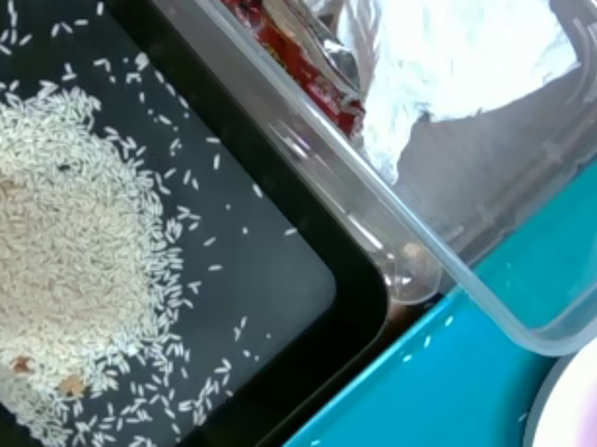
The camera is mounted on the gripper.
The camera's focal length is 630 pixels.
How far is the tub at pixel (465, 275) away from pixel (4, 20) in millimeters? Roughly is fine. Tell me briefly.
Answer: Roughly 239 millimeters in a straight line.
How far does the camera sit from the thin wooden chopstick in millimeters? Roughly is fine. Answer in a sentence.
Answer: The camera can't see the thin wooden chopstick from here.
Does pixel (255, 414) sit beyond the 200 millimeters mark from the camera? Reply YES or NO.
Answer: YES.
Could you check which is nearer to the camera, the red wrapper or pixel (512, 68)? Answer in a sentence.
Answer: The red wrapper is closer to the camera.
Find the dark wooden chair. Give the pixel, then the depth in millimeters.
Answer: I can't see the dark wooden chair here.
